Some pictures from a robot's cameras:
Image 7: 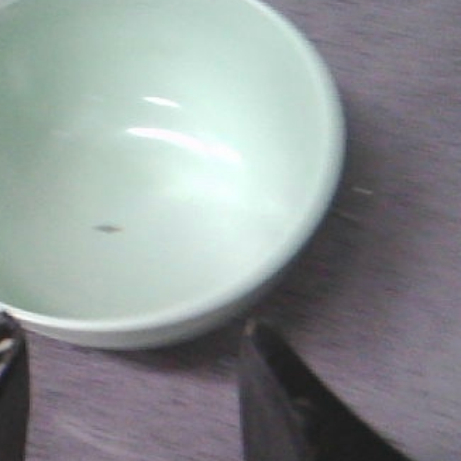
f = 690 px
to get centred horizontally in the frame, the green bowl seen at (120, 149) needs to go right.
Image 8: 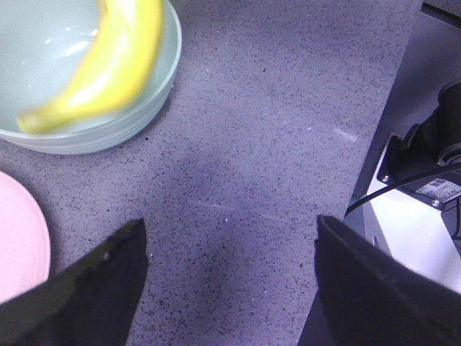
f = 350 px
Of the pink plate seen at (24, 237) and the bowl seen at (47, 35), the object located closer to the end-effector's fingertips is the pink plate.
